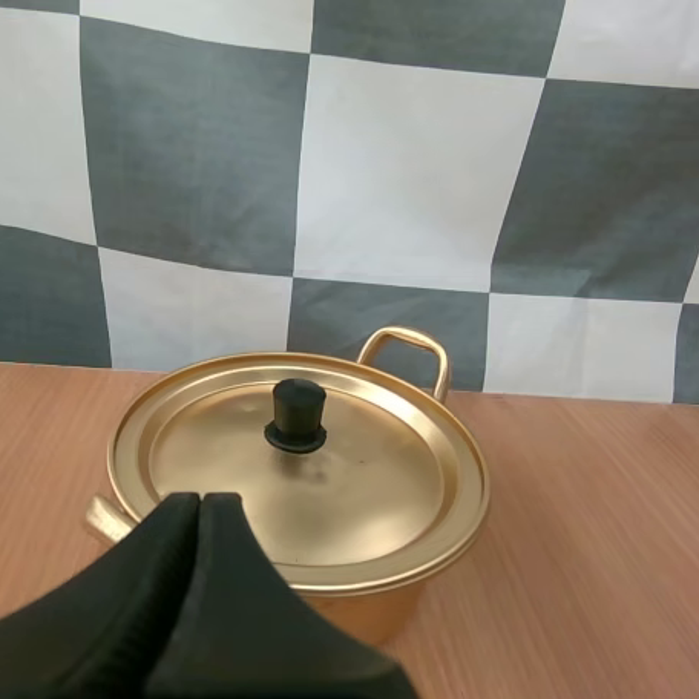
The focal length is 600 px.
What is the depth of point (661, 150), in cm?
40.8
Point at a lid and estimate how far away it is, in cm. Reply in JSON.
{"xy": [357, 475], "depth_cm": 25.4}
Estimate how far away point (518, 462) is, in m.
0.391
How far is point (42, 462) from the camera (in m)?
0.358
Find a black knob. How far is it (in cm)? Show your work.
Pixel: (296, 429)
Edges: (295, 379), (295, 452)
Span in pixels = 452 - 379 = 73 px
Actual span ≈ 3.3 cm
Distance from the camera = focal length × actual span / span in pixels = 600 × 3.3 / 73 = 27.1 cm
